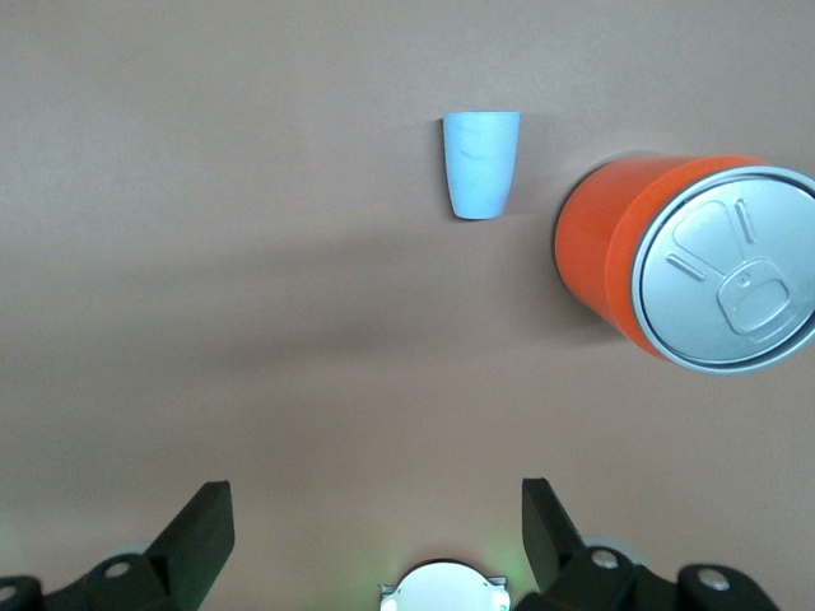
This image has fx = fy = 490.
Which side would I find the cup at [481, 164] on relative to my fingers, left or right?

right

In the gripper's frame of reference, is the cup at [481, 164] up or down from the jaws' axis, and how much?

up 6.4 in

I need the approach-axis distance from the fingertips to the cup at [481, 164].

13.8 in

